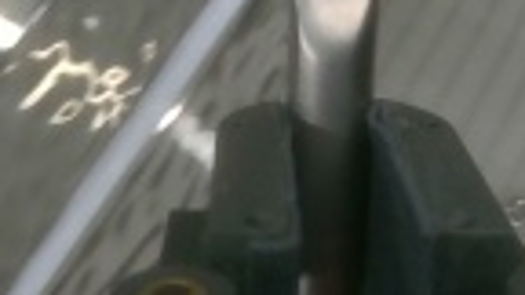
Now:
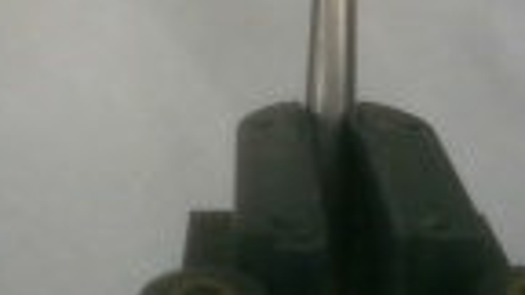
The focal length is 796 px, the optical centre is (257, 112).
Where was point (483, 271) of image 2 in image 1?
on the gripper
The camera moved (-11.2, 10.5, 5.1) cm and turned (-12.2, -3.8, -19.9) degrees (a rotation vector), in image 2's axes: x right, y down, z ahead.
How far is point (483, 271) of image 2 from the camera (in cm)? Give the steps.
Match in image 1: it moves with the camera, so can't triangulate
Depth ≈ 6.9 cm
